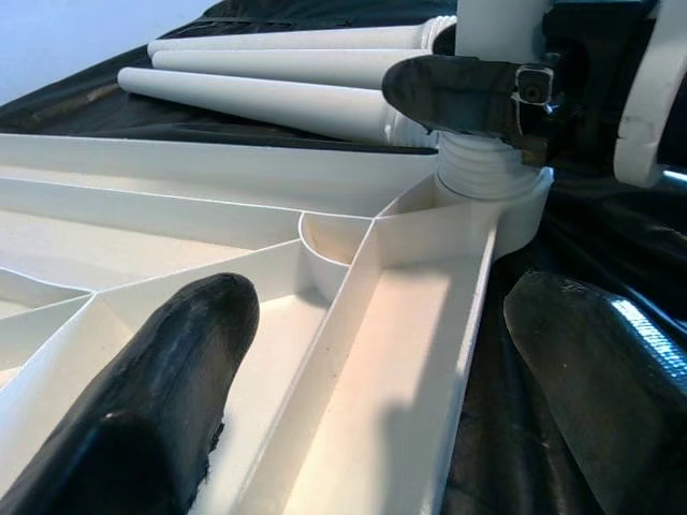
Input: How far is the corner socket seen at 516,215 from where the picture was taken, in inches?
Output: 7.7 in
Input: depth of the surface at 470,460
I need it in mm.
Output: 136 mm
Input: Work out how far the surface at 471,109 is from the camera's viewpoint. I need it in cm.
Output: 15.0 cm
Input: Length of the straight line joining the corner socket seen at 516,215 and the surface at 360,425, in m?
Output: 0.115 m
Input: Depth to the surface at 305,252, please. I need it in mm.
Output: 194 mm
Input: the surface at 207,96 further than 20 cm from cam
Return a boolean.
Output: True
